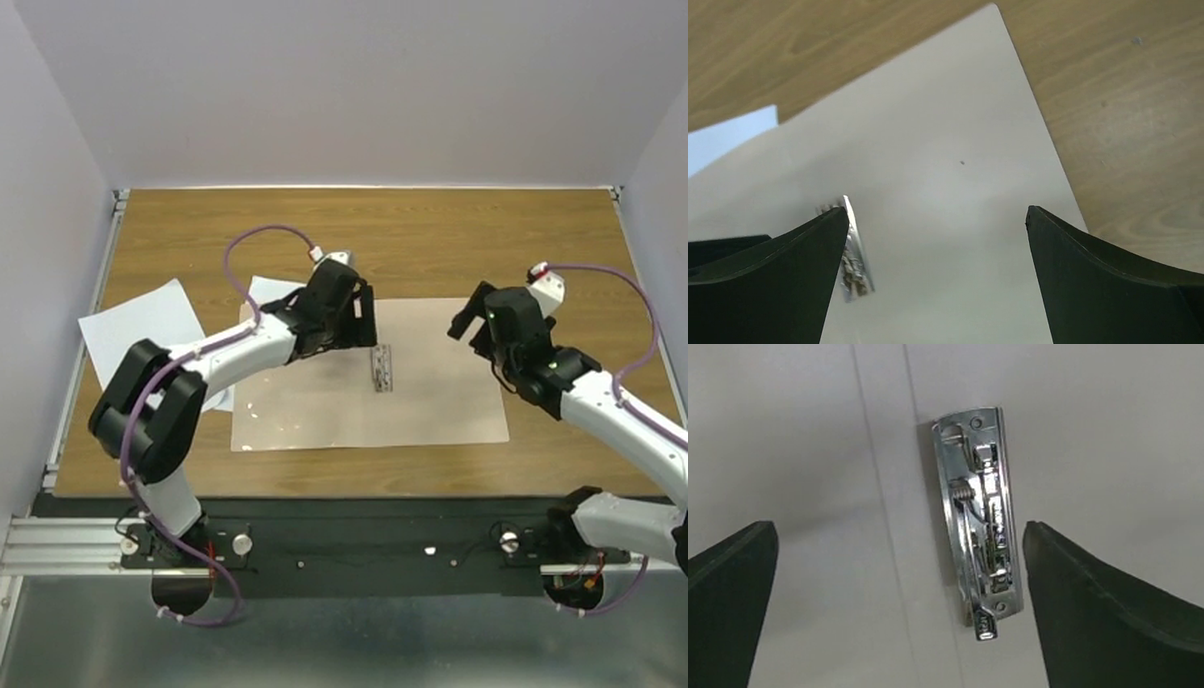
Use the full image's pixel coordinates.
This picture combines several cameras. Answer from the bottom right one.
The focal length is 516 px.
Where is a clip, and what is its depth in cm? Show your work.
Position in the image: (977, 521)
Endpoints: (965, 411), (993, 638)
Size in pixels = √((993 − 965)² + (638 − 411)²) = 229 px
Actual size ≈ 10.3 cm
Depth = focal length × actual size ÷ size in pixels = 516 × 10.3 ÷ 229 = 23.2 cm
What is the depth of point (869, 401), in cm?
20.3
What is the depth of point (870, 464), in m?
0.21
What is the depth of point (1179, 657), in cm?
6.6
